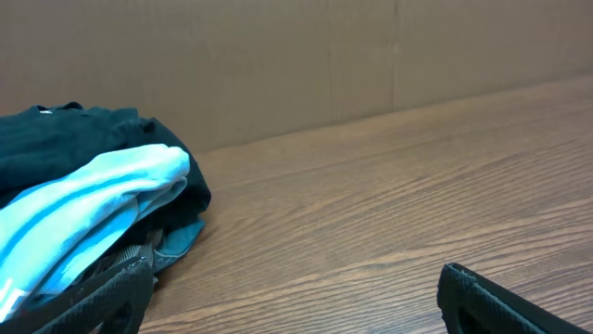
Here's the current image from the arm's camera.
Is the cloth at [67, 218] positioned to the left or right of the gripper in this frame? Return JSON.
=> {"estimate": "left"}
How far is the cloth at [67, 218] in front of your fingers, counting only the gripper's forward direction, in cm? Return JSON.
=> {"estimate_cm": 12.1}
